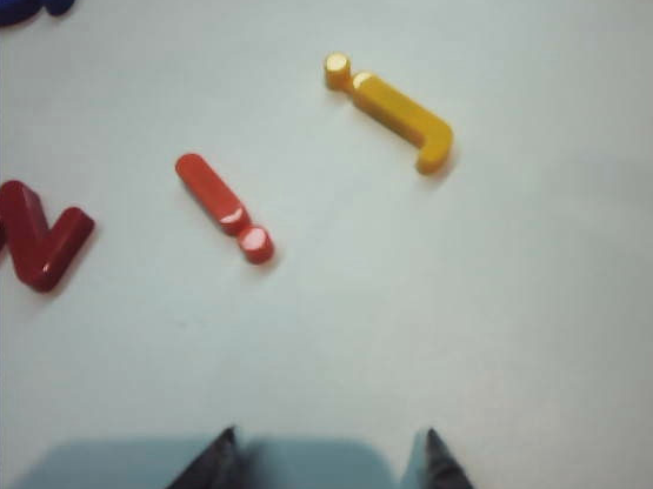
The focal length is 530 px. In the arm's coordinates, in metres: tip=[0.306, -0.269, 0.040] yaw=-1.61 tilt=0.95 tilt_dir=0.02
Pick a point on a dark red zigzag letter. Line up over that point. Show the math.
Dark red zigzag letter: pixel (44, 250)
Spot straight below the gripper: (340, 458)
Gap right in the image ≈ -0.066 m
Gap up in the image ≈ 0.041 m
Image right, in the arm's axes = (cos(yaw), sin(yaw)) = (cos(-1.61), sin(-1.61)) = (-0.039, -0.999)
Image up, in the arm's axes = (-sin(yaw), cos(yaw)) = (0.999, -0.039)
Move = gap right × image right + gap up × image up = -0.066 × (-0.039, -0.999) + 0.041 × (0.999, -0.039) = (0.044, 0.064) m
Target = tip + move = (0.306, -0.269) + (0.044, 0.064) = (0.350, -0.205) m
Length of the move = √(0.044² + 0.064²) = 0.078 m
Already lined up (within 0.02 m)? 0.078 ≥ 0.02, so no
